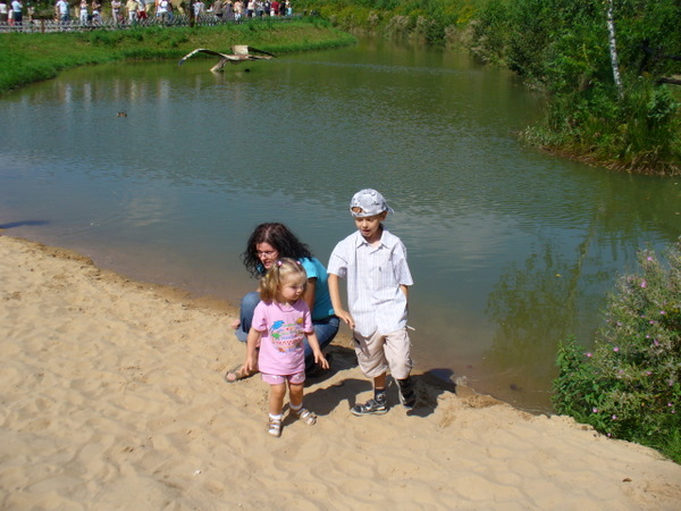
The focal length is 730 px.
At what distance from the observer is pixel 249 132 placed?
53.9 ft

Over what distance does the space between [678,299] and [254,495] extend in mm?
3030

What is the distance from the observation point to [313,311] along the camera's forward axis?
219 inches

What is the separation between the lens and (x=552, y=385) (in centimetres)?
620

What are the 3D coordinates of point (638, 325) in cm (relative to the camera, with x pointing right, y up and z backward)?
(209, -49, -510)

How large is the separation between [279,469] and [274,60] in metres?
32.7

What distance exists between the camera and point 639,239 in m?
10.3

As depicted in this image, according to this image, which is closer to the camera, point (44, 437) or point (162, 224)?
point (44, 437)

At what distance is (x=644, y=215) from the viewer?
37.9ft

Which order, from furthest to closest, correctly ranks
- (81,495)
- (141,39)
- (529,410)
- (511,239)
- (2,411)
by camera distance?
(141,39)
(511,239)
(529,410)
(2,411)
(81,495)

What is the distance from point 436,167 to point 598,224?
365 centimetres

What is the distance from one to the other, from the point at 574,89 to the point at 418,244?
8.96m

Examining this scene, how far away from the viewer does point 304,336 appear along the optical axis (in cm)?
519

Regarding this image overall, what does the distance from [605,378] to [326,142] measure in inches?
434

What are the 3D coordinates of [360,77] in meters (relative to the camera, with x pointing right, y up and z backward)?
(0.76, 6.81, -27.83)

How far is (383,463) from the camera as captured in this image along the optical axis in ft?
14.9

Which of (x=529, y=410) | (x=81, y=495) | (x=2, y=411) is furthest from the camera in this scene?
(x=529, y=410)

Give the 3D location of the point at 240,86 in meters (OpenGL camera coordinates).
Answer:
(-3.43, 5.75, -24.78)

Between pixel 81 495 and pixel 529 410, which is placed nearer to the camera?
pixel 81 495

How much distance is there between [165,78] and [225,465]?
970 inches

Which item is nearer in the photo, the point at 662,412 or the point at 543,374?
the point at 662,412

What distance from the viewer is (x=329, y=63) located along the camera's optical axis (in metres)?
34.6

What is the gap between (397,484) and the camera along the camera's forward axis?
14.1ft
